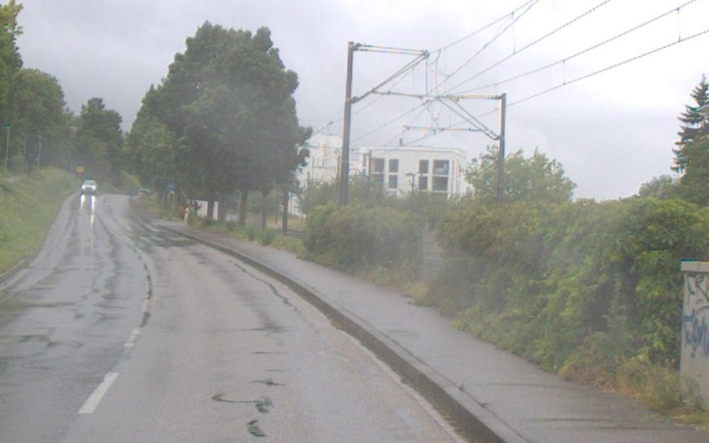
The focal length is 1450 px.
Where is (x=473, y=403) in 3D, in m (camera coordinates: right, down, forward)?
(0.92, 1.34, 11.30)

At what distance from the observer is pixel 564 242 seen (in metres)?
15.9

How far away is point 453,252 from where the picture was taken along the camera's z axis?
22898 millimetres

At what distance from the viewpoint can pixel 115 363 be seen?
15277 millimetres

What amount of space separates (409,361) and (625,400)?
3565 mm

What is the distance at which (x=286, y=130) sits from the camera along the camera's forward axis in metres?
75.0

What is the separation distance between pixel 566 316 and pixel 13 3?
68.3 meters

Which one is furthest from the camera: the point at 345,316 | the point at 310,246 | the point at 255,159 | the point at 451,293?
the point at 255,159

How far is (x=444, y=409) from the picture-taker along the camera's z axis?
12.3 meters

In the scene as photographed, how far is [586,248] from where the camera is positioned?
1503cm

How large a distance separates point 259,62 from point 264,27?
9.51 feet

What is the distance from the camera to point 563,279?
50.2 ft

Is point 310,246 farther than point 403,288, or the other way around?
point 310,246

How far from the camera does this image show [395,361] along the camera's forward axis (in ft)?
51.8

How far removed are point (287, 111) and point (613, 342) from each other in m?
62.2

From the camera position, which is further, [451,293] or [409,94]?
[409,94]

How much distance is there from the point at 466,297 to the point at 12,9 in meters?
61.6

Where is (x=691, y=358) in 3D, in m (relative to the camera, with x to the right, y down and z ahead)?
(2.65, 1.03, 11.58)

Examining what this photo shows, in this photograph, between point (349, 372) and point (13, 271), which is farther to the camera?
point (13, 271)

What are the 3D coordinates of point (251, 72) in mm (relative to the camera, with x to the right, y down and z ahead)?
(-5350, -7383, 75197)

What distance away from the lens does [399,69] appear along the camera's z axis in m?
48.3

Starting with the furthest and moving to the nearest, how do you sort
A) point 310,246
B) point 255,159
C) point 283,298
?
1. point 255,159
2. point 310,246
3. point 283,298

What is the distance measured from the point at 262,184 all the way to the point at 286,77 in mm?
6295
